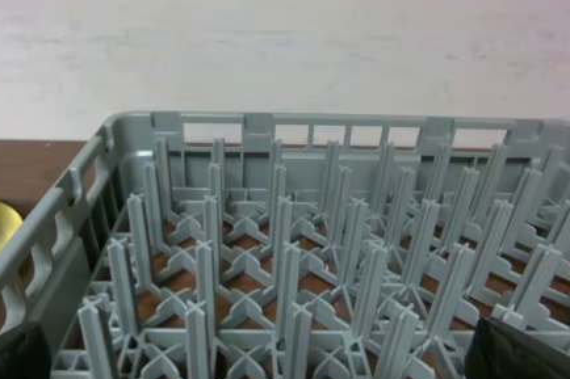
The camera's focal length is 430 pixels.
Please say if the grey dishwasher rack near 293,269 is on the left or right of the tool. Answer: right
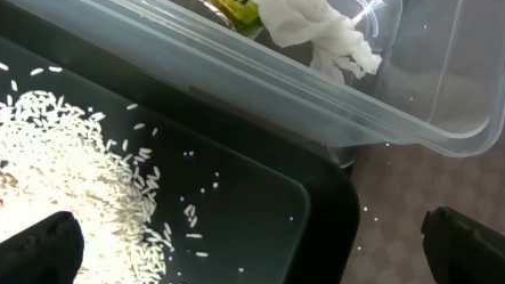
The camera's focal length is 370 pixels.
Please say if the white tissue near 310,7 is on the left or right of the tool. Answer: right
